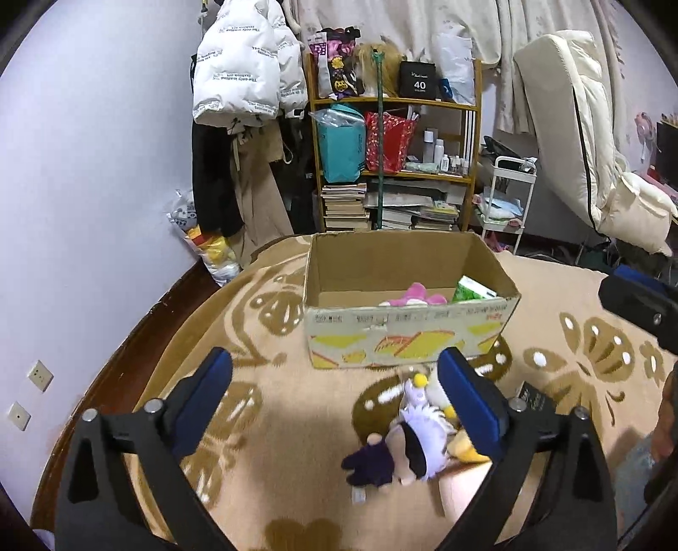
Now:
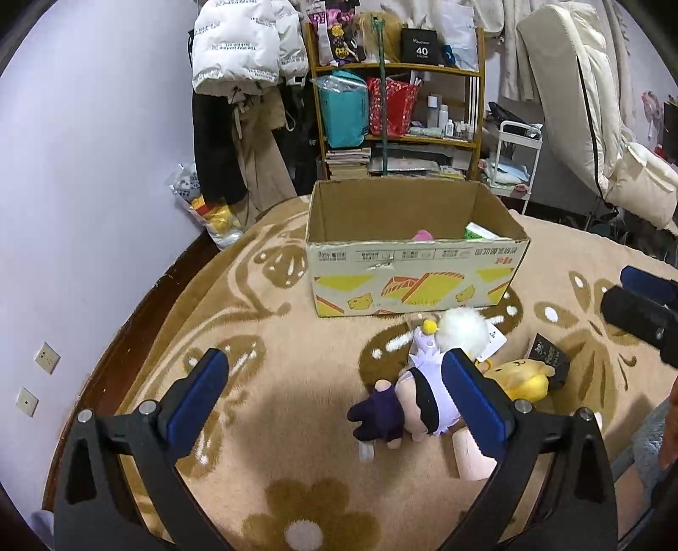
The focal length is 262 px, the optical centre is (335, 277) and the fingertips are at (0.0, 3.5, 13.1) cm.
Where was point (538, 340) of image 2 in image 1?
[525, 388]
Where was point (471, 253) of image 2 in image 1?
[462, 313]
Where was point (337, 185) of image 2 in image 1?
[333, 238]
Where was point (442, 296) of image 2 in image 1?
[433, 350]
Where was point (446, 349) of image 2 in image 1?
[435, 402]
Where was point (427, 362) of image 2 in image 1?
[417, 416]
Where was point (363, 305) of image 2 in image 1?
[357, 359]
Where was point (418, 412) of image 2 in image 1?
[407, 461]
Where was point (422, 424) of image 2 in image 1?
[411, 471]
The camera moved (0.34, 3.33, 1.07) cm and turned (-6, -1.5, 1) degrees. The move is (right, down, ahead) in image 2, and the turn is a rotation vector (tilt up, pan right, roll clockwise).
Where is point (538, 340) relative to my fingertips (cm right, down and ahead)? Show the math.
Same point in image 1: (525, 388)
Lens distortion: too large to triangulate
Estimated depth: about 23.5 cm
Right of the camera: about 24.2 cm
Down from the camera: about 7.6 cm
From the fingertips = (right, down, depth) - fingertips = (24.2, 7.6, 23.5) - (0.0, 3.5, 13.1) = (24.2, 4.1, 10.4) cm
Is that point where the fingertips would close? no
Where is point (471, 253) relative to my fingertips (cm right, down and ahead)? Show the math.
Same point in image 1: (462, 313)
Lens distortion: too large to triangulate
Estimated depth: about 23.9 cm
Right of the camera: about 13.8 cm
Down from the camera: about -2.4 cm
From the fingertips = (right, down, depth) - fingertips = (13.8, -2.4, 23.9) - (0.0, 3.5, 13.1) = (13.8, -5.9, 10.8) cm
Is that point where the fingertips would close? no
